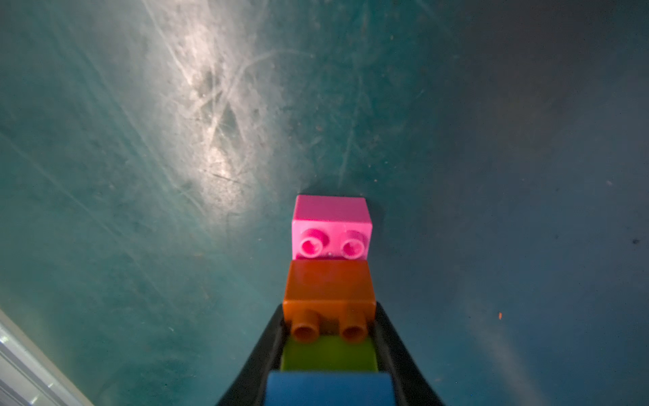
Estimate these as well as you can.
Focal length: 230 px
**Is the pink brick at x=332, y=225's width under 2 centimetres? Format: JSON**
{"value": false}

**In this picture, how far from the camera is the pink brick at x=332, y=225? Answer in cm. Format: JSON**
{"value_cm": 8.8}

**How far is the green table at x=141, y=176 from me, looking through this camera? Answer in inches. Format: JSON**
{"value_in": 3.9}

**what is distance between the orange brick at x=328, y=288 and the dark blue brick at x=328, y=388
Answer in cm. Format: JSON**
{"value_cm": 2.8}

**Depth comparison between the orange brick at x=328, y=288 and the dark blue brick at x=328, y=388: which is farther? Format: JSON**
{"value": "orange brick"}

